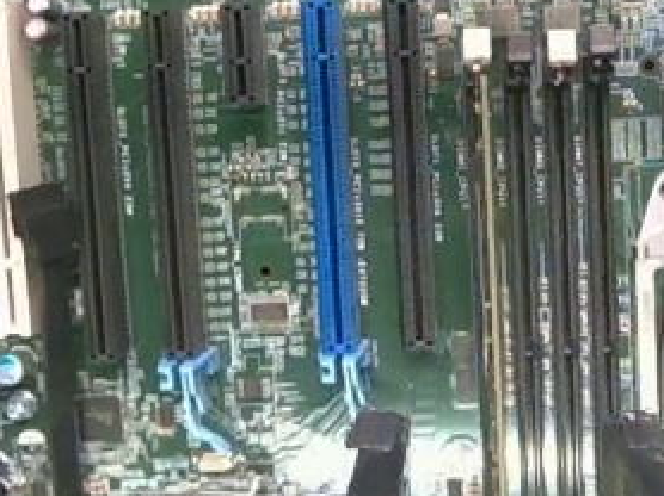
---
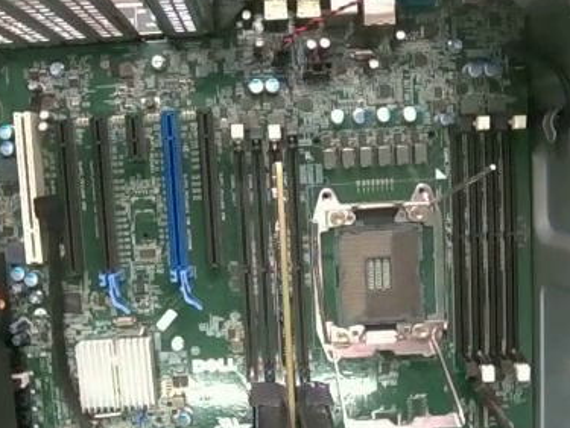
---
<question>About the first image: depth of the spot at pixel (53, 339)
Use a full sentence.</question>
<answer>The camera is separated from the spot at pixel (53, 339) by 25 centimeters.</answer>
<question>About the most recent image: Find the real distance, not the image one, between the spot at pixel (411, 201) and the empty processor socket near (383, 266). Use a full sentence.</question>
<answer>The empty processor socket near (383, 266) lies at a distance from the spot at pixel (411, 201) of about 4 centimeters.</answer>
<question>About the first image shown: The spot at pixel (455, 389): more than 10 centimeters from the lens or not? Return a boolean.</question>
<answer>True</answer>
